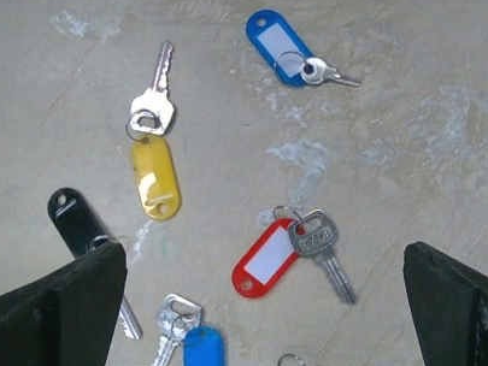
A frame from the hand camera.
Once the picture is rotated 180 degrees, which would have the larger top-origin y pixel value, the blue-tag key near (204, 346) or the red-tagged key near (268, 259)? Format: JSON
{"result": "the red-tagged key"}
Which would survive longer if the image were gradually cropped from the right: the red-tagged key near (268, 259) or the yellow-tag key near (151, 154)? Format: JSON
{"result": "the yellow-tag key"}
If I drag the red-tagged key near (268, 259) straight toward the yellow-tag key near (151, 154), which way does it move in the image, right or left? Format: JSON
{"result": "left"}
